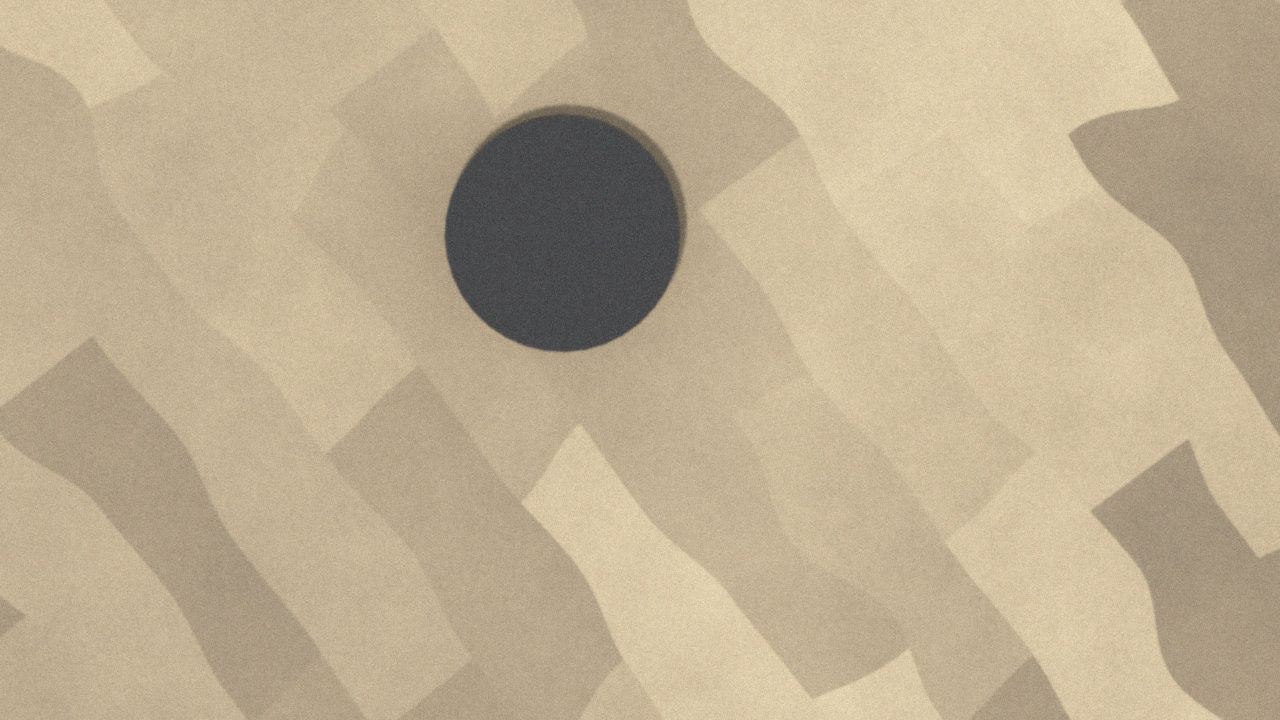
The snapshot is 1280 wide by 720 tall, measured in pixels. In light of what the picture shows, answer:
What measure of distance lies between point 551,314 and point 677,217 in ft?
0.086

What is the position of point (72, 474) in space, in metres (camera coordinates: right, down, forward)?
(-0.095, 0.019, 0.923)

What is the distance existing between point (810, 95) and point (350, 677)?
0.125 m

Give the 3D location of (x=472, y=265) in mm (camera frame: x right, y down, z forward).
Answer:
(-28, -16, 902)

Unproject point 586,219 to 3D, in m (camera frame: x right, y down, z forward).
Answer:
(-0.009, -0.023, 0.901)

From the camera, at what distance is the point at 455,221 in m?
0.901

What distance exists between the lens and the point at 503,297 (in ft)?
2.960

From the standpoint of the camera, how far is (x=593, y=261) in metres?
0.902

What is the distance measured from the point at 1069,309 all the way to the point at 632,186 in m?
0.078

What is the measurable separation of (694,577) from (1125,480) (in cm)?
7.4

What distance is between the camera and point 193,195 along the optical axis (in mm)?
919

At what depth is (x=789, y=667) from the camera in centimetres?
92.5

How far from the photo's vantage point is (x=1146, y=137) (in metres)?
0.918

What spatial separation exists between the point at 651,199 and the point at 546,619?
0.249 ft

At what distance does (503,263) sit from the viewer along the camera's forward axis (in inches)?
35.51

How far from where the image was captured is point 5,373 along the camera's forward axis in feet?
3.023

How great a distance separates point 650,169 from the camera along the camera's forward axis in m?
0.901
